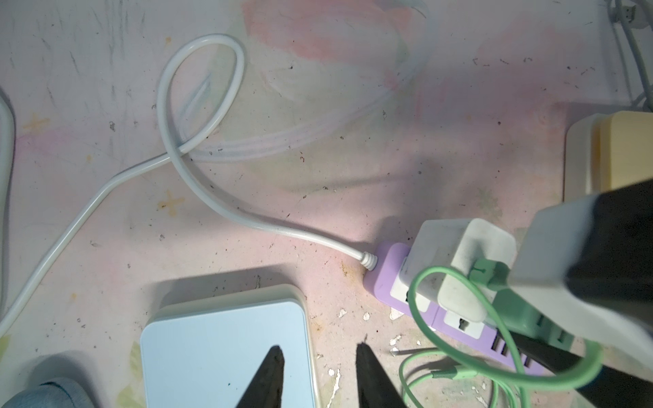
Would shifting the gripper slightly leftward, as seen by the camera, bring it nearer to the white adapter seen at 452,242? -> No
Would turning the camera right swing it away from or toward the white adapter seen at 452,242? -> Toward
